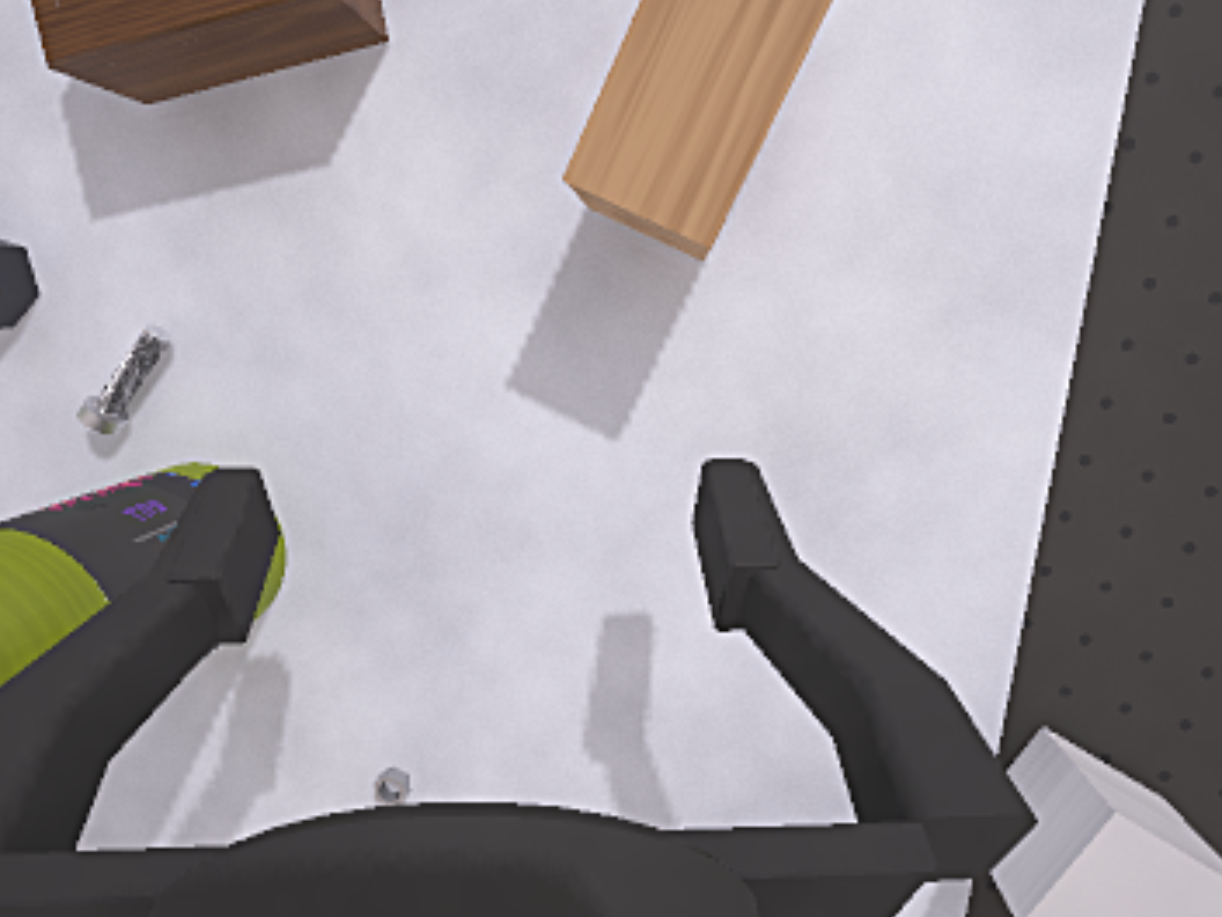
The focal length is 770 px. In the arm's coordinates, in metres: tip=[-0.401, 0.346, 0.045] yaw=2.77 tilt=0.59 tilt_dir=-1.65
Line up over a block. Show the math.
Block: pixel (706, 67)
Spot straight below the gripper: (540, 442)
Offset right in the picture ≈ 0.043 m
Offset up in the picture ≈ 0.084 m
Picture right, in the arm's axes = (cos(yaw), sin(yaw)) = (cos(2.77), sin(2.77)) = (-0.932, 0.363)
Picture up, in the arm's axes = (-sin(yaw), cos(yaw)) = (-0.363, -0.932)
Move = offset right · picture right + offset up · picture up = 0.043 · (-0.932, 0.363) + 0.084 · (-0.363, -0.932) = (-0.071, -0.063) m
New position = tip + move = (-0.401, 0.346) + (-0.071, -0.063) = (-0.472, 0.283) m
Distance to move = √((-0.071)² + (-0.063)²) = 0.095 m
Lined up already (within 0.02 m)? 0.095 ≥ 0.02, so no
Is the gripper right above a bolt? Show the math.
Bolt: pixel (126, 383)
Spot straight below the gripper: (540, 442)
Offset right in the picture ≈ -0.121 m
Offset up in the picture ≈ 0.017 m
Picture right, in the arm's axes = (cos(yaw), sin(yaw)) = (cos(2.77), sin(2.77)) = (-0.932, 0.363)
Picture up, in the arm's axes = (-sin(yaw), cos(yaw)) = (-0.363, -0.932)
Move = offset right · picture right + offset up · picture up = -0.121 · (-0.932, 0.363) + 0.017 · (-0.363, -0.932) = (0.107, -0.060) m
New position = tip + move = (-0.401, 0.346) + (0.107, -0.060) = (-0.294, 0.286) m
Distance to move = √(0.107² + (-0.060)²) = 0.123 m
Lined up (within 0.02 m)? 0.123 ≥ 0.02, so no
